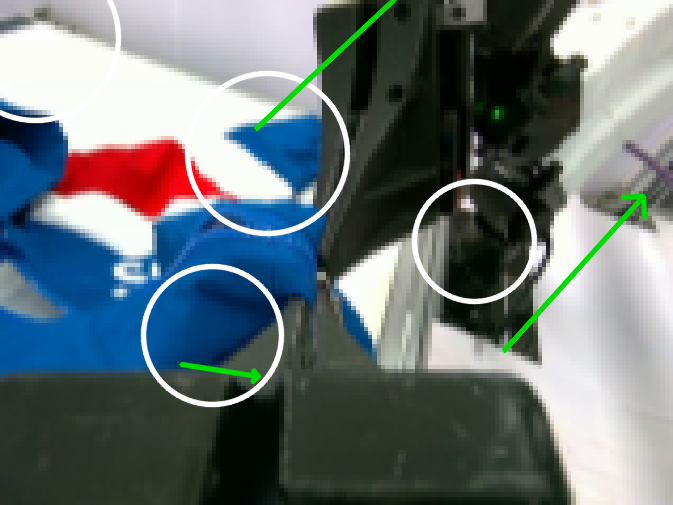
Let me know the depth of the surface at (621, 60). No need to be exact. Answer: 299 mm
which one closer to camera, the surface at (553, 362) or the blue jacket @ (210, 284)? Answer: The blue jacket @ (210, 284)
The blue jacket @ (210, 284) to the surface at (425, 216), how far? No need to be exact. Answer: 112 mm
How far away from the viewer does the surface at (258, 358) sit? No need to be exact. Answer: 89 mm
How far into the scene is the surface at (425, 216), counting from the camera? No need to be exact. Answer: 205 mm
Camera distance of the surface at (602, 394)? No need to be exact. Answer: 414 mm
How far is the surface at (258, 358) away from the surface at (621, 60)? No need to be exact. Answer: 353 mm
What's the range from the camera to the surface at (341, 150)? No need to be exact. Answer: 176 mm
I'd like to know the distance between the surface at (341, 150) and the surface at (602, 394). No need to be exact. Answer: 406 mm
